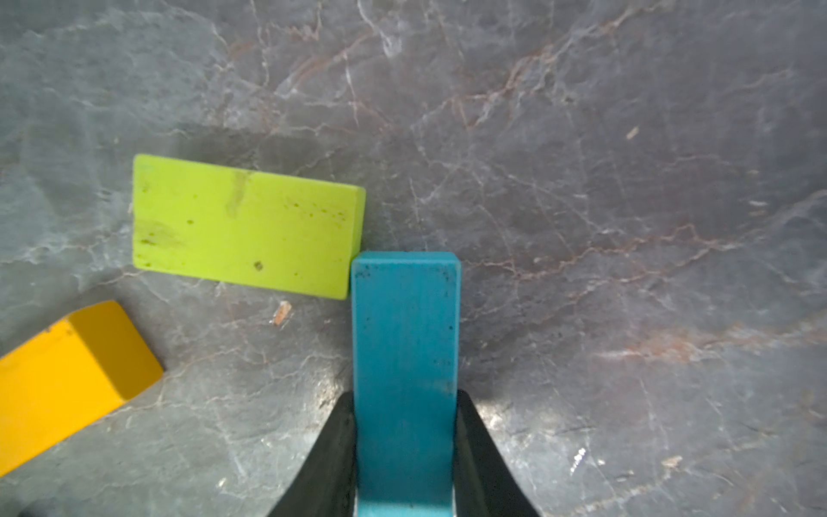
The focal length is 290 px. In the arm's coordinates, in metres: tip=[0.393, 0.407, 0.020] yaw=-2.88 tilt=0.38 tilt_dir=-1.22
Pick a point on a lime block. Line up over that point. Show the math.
Lime block: pixel (244, 226)
Spot straight below the gripper: (408, 415)
Offset right in the image ≈ -0.046 m
Offset up in the image ≈ 0.058 m
Image right, in the arm's axes = (cos(yaw), sin(yaw)) = (cos(-2.88), sin(-2.88)) = (-0.966, -0.259)
Image up, in the arm's axes = (-sin(yaw), cos(yaw)) = (0.259, -0.966)
Move = offset right × image right + offset up × image up = -0.046 × (-0.966, -0.259) + 0.058 × (0.259, -0.966) = (0.059, -0.044) m
New position = tip + move = (0.393, 0.407) + (0.059, -0.044) = (0.452, 0.363) m
Length of the move = √(0.059² + (-0.044)²) = 0.074 m
Lined up already (within 0.02 m)? 0.074 ≥ 0.02, so no
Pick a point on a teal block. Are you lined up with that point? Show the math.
Teal block: pixel (405, 358)
Spot straight below the gripper: (408, 415)
Offset right in the image ≈ -0.001 m
Offset up in the image ≈ 0.025 m
Image right, in the arm's axes = (cos(yaw), sin(yaw)) = (cos(-2.88), sin(-2.88)) = (-0.966, -0.259)
Image up, in the arm's axes = (-sin(yaw), cos(yaw)) = (0.259, -0.966)
Move = offset right × image right + offset up × image up = -0.001 × (-0.966, -0.259) + 0.025 × (0.259, -0.966) = (0.007, -0.024) m
New position = tip + move = (0.393, 0.407) + (0.007, -0.024) = (0.400, 0.383) m
Length of the move = √(0.007² + (-0.024)²) = 0.025 m
Lined up (within 0.02 m)? 0.025 ≥ 0.02, so no
